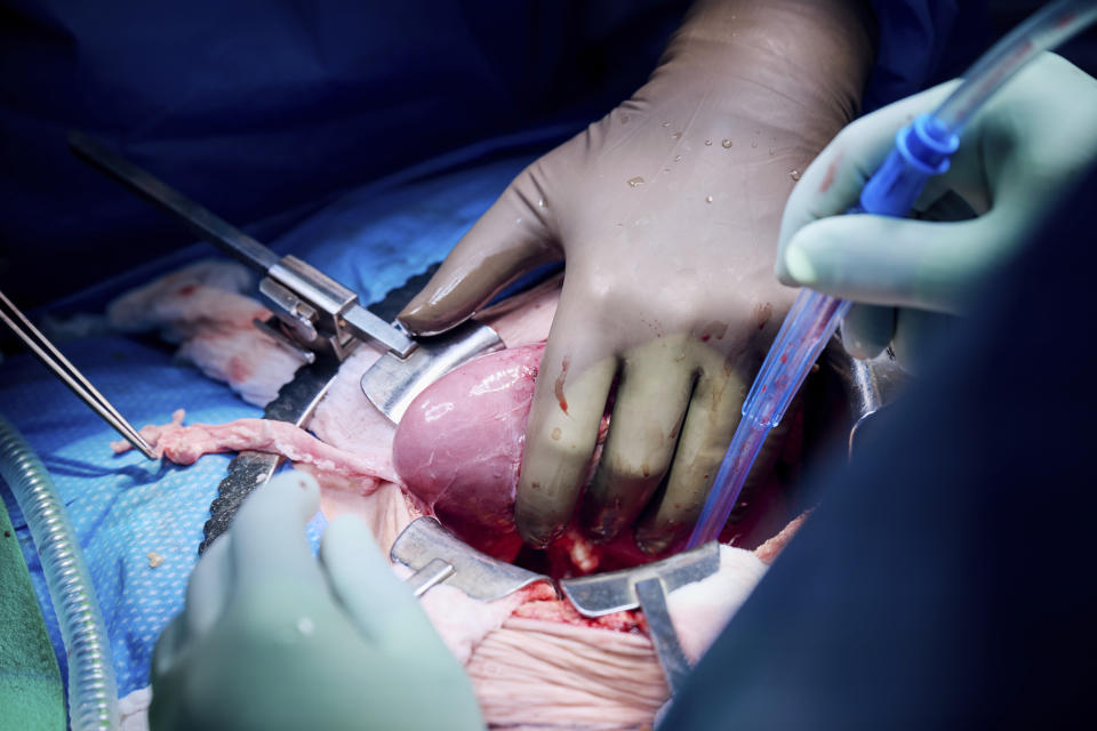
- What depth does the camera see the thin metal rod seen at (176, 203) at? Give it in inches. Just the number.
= 14.0
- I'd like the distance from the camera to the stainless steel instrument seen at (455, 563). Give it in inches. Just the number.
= 10.8
